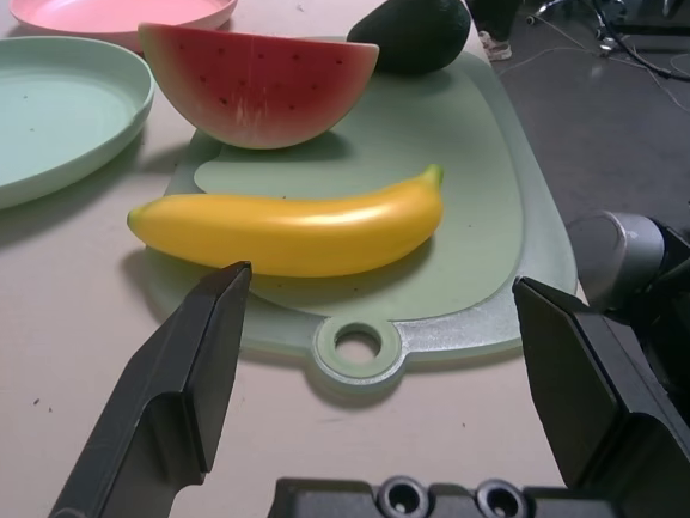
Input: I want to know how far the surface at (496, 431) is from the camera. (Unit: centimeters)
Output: 17 centimeters
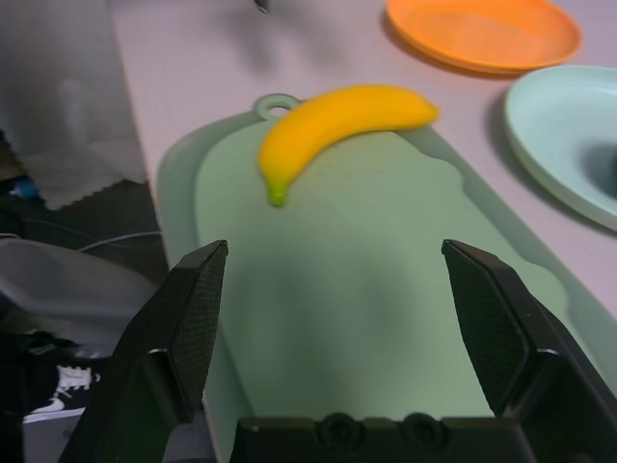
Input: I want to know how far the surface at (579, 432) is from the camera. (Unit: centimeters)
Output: 7 centimeters
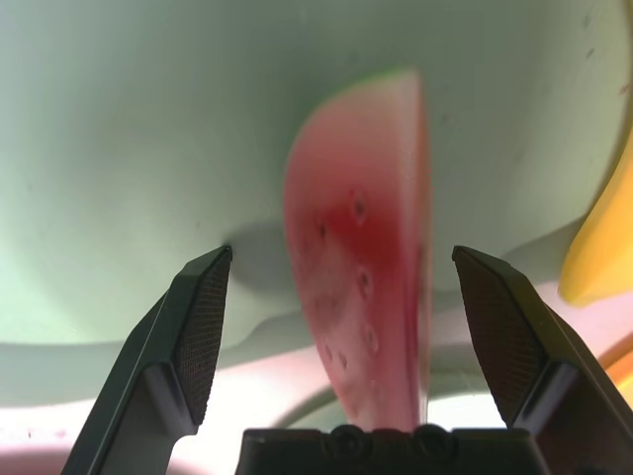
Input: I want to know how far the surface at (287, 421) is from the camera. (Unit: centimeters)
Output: 18 centimeters
